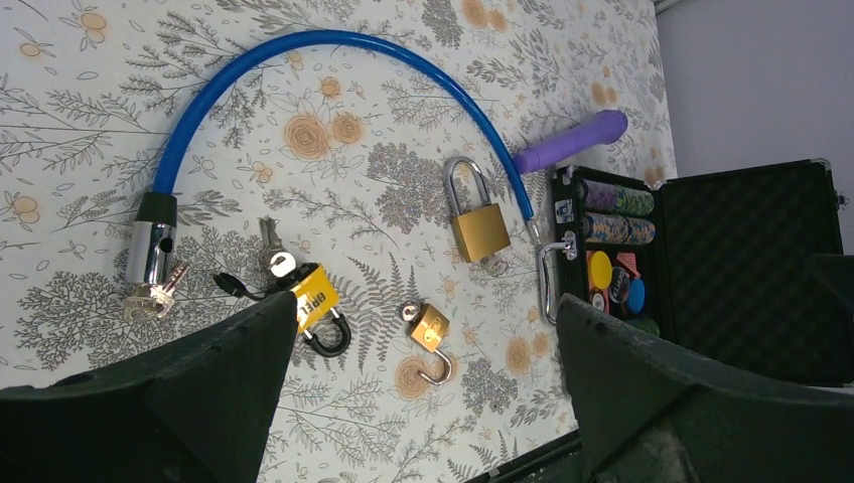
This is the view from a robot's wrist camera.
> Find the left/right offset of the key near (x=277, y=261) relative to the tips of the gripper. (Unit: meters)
Close to 0.114 m to the left.
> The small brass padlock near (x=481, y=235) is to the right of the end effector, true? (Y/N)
Y
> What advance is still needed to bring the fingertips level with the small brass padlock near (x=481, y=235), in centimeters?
It's 22.2 cm.
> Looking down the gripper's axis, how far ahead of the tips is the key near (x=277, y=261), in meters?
Estimated 0.121 m.
